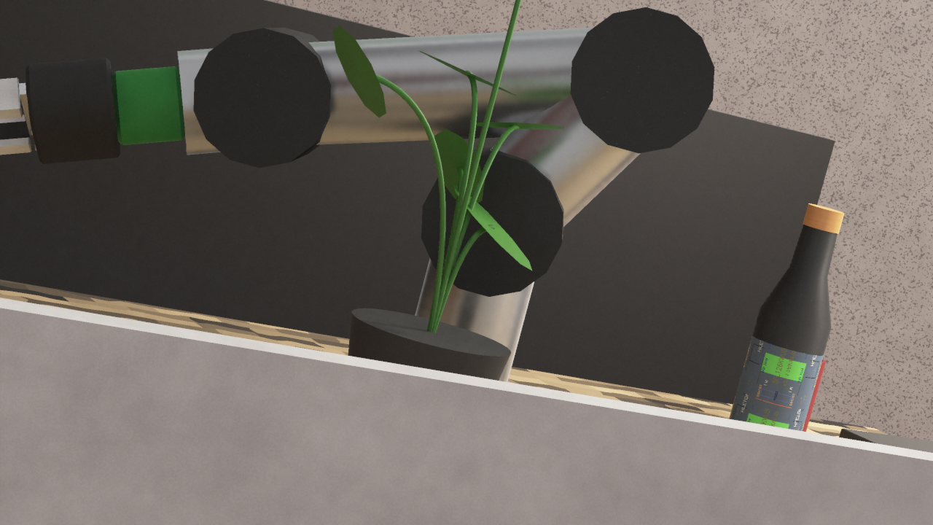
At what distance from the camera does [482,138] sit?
4.956ft

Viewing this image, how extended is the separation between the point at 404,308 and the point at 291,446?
135.2 cm

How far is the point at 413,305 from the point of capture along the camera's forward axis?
7.510 ft

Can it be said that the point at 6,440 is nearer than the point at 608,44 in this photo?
Yes

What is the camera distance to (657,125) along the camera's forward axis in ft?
5.35

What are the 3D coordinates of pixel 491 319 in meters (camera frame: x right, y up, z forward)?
(0.019, -0.042, 1.675)

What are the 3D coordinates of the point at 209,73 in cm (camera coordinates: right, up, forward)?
(-19.4, 14.3, 170.1)

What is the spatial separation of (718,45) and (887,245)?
2.091ft

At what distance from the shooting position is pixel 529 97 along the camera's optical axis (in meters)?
1.67

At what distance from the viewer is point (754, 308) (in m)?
2.48

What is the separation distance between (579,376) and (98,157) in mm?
782

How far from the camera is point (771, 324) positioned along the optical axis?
182.5cm

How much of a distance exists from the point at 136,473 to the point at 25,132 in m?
0.90

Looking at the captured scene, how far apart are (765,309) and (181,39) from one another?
0.63 m

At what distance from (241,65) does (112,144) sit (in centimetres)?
12.4

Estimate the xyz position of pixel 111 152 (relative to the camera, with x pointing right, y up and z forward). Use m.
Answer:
(-0.276, 0.086, 1.755)

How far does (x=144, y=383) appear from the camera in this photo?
89.8 centimetres

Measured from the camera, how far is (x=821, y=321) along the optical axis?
1.82 metres

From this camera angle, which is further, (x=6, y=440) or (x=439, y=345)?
(x=439, y=345)

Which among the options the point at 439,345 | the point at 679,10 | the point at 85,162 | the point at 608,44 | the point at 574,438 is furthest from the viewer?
the point at 679,10

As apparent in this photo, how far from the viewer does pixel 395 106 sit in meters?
1.69

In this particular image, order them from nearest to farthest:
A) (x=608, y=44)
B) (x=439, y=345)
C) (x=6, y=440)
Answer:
(x=6, y=440) < (x=439, y=345) < (x=608, y=44)

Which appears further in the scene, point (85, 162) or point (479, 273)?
point (85, 162)
